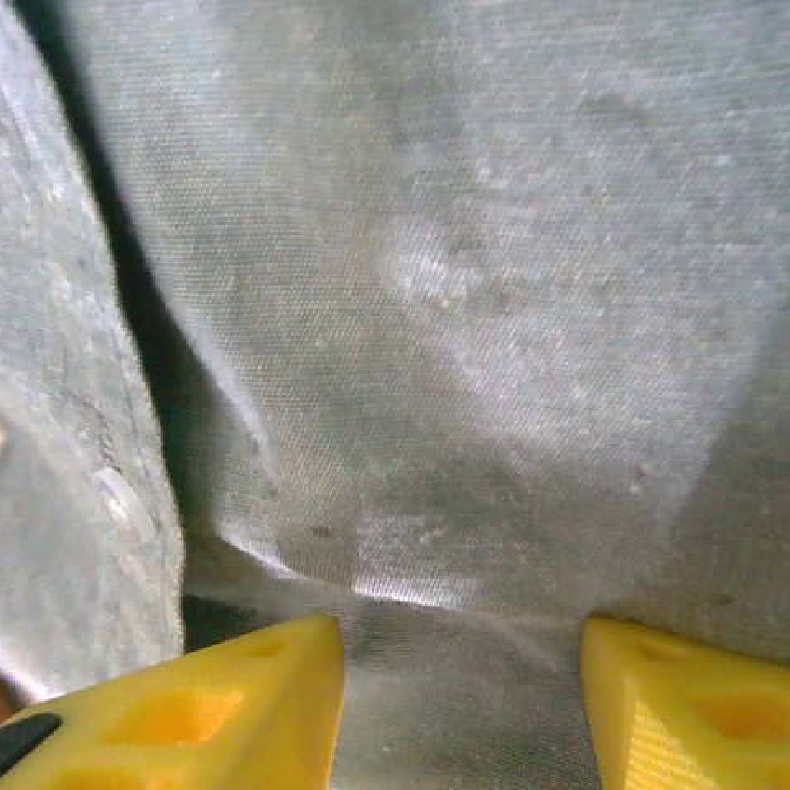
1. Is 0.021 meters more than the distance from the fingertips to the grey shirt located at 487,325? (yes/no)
No
